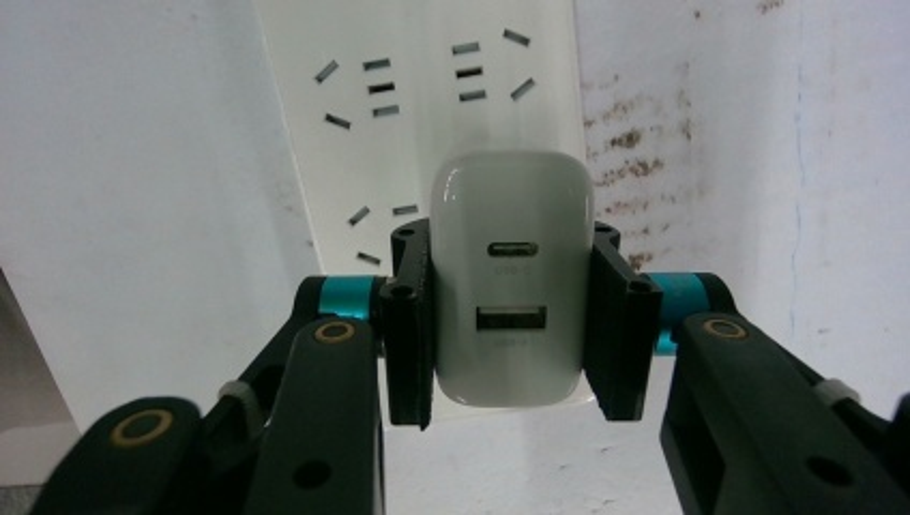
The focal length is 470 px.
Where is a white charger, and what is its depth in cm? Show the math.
Position in the image: (509, 204)
Opposite edges: (508, 153), (519, 404)
Apparent size = √((519 − 508)² + (404 − 153)²) = 251 px
True size ≈ 5.3 cm
Distance = focal length × true size / apparent size = 470 × 5.3 / 251 = 9.9 cm
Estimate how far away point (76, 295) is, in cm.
18.1
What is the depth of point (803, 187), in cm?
16.7
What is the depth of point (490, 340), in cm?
9.7
